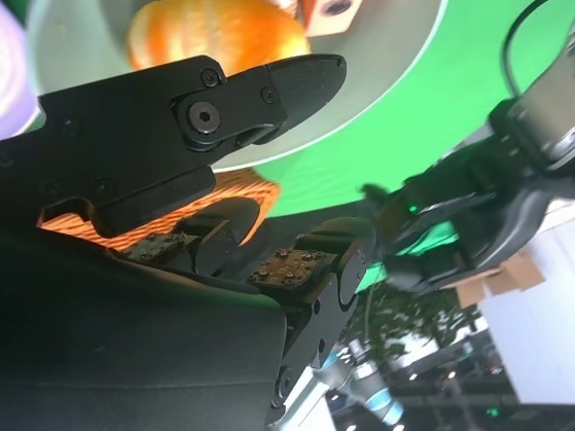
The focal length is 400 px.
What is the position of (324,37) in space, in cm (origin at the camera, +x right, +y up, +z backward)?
(2.6, 12.4, -27.5)

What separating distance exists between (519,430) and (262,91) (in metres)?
5.811

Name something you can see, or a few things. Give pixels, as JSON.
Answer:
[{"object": "bread", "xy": [212, 28]}]

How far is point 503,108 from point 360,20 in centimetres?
10.6

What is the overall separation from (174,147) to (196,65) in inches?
0.72

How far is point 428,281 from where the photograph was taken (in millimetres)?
282

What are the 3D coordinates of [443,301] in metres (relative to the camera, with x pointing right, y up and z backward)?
(1.715, -0.948, -4.363)

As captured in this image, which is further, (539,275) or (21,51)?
(539,275)

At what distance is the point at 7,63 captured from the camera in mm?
242

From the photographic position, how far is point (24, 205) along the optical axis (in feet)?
0.204

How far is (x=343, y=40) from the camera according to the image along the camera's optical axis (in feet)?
0.887

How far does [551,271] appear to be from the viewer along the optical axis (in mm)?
2170

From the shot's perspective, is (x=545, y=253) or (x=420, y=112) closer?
(x=420, y=112)

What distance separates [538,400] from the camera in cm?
242.8

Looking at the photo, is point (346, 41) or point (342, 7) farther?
point (346, 41)

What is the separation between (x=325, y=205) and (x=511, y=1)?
0.450m

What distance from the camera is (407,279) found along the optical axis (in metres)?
0.284

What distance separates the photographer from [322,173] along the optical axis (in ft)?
1.990
